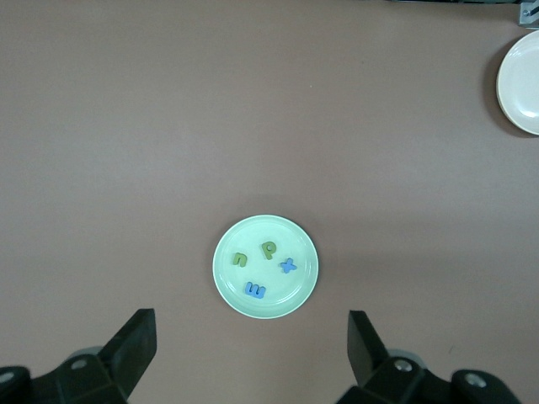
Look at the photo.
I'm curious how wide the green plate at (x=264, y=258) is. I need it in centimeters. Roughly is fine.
~20 cm.
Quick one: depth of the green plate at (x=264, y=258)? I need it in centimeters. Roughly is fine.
~64 cm.
